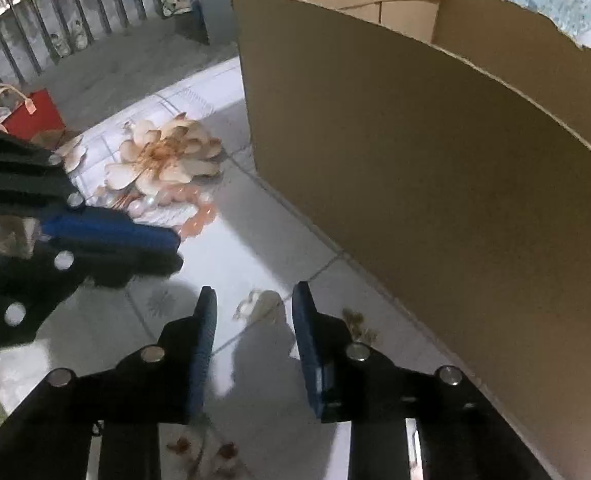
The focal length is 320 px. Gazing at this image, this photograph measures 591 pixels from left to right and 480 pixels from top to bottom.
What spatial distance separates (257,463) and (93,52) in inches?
92.55

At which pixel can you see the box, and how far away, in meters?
(460, 198), 0.079 meters

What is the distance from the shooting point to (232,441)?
0.110m

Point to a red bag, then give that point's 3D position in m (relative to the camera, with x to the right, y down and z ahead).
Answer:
[33,116], at (-0.954, -0.450, 0.791)

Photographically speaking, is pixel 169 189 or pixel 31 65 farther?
pixel 31 65

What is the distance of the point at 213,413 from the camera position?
11.7 centimetres

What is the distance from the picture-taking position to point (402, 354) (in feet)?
0.431

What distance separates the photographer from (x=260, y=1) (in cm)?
8.6

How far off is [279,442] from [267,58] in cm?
15.4

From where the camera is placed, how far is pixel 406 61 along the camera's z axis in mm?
65

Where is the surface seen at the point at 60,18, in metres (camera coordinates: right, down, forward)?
(-1.580, -1.546, 1.302)

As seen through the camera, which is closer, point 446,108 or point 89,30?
point 446,108

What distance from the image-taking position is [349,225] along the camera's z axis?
0.141m

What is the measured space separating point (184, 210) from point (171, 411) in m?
0.130

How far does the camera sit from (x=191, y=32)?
1.512 m

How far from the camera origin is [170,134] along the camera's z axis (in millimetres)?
211

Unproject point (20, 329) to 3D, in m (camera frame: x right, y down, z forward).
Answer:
(-0.084, 0.031, 0.067)

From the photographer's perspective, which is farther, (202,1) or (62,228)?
(202,1)

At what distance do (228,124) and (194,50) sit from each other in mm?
1509
